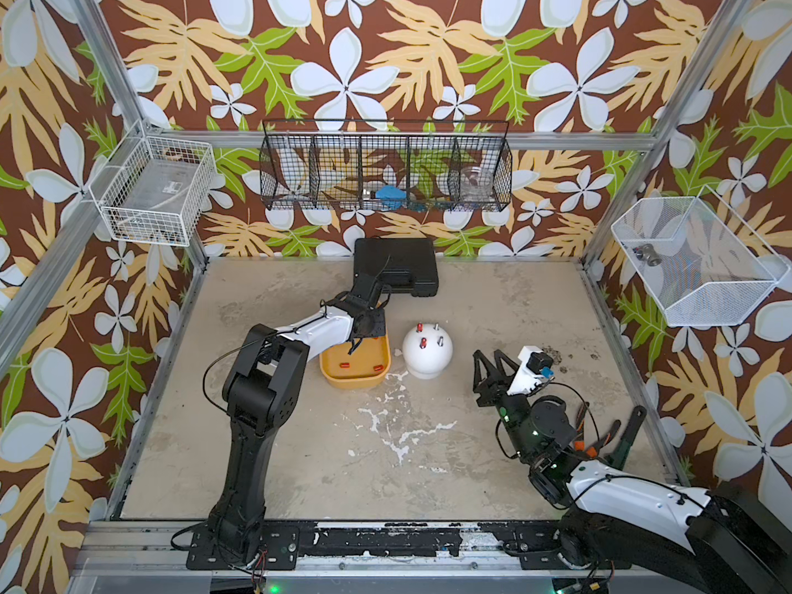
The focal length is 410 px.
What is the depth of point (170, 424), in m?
0.915
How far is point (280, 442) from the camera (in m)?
0.883
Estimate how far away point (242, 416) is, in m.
0.596
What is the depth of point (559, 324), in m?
1.084
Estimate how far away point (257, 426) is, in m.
0.569
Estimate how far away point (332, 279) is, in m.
1.185
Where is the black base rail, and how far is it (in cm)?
(280, 545), 75.4 cm
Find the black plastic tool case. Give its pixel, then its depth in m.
(381, 264), 1.158 m
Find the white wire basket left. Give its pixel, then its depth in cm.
(167, 200), 83.4 cm
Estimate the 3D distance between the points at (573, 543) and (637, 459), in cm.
32.1
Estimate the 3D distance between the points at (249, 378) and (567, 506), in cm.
52.4
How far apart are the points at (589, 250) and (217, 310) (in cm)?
111.0
